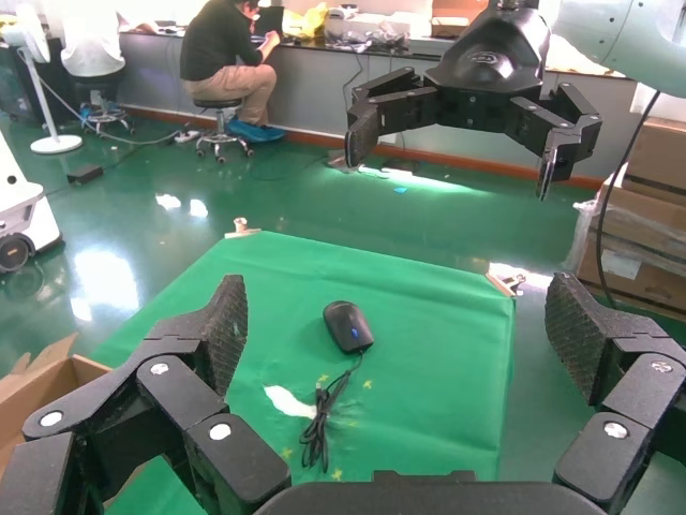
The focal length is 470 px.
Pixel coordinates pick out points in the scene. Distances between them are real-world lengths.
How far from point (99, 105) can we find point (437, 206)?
249.0 centimetres

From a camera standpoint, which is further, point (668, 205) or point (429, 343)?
point (668, 205)

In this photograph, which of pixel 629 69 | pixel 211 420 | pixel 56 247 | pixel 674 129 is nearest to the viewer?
pixel 211 420

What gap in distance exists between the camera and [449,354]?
0.699 m

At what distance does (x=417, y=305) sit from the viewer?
0.791 metres

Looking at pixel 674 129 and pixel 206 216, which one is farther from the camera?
pixel 206 216

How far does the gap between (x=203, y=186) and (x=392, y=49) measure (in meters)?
1.324

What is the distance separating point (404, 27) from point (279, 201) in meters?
1.272

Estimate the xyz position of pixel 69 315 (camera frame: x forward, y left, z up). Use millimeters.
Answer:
(1654, 944, -203)

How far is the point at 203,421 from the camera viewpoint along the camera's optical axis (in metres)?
0.090

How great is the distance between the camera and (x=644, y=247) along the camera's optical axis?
1.652 meters

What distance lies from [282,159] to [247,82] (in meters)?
0.470

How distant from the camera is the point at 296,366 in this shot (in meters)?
0.675

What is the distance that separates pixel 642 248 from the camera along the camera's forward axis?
5.428 feet

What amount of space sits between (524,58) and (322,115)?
2.805 m

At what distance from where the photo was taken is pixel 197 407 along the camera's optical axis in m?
0.094

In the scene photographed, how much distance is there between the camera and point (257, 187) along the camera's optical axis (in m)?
2.531

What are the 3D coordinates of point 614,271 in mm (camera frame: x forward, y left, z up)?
(1753, -1060, -56)

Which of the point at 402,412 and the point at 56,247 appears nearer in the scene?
the point at 402,412

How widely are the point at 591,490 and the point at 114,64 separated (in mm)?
3581

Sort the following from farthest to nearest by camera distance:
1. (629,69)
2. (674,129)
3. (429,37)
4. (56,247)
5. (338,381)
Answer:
(429,37)
(56,247)
(674,129)
(338,381)
(629,69)

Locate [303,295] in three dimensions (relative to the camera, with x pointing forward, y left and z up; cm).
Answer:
(80.7, 6.6, -6.6)

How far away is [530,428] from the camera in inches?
49.85
